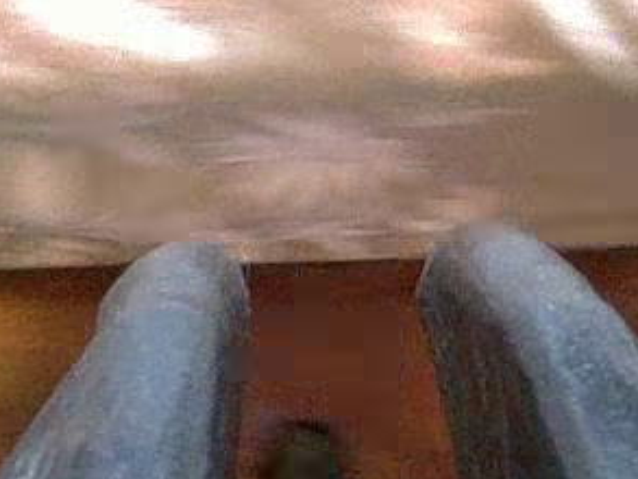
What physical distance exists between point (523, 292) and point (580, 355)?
0.034 ft

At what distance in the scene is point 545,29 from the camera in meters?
0.259

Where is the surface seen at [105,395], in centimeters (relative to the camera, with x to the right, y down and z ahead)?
(-1.6, 1.2, 6.4)

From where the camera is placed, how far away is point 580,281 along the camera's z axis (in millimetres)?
79

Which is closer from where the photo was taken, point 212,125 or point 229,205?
point 212,125

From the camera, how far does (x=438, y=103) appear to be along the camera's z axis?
0.951ft

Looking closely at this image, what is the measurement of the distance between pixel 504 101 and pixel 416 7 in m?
0.051

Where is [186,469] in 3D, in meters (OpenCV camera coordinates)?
(-0.009, 0.016, 0.060)

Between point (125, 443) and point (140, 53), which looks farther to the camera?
point (140, 53)

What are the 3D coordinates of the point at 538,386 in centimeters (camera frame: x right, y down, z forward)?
(1.7, 1.1, 6.6)

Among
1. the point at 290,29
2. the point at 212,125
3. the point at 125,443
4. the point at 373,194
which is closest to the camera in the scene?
the point at 125,443

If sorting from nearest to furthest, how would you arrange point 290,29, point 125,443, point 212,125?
1. point 125,443
2. point 290,29
3. point 212,125

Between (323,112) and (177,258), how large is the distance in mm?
220

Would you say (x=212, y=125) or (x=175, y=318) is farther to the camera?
(x=212, y=125)

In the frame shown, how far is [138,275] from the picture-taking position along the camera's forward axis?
8.2 cm

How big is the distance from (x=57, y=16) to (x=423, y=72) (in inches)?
4.28

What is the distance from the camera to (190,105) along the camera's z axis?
293 mm

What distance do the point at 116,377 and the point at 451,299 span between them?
3.8cm

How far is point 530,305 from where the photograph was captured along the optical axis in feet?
0.243

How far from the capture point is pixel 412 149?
330 mm

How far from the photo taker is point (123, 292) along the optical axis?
0.080 metres

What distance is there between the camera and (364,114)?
0.301 m
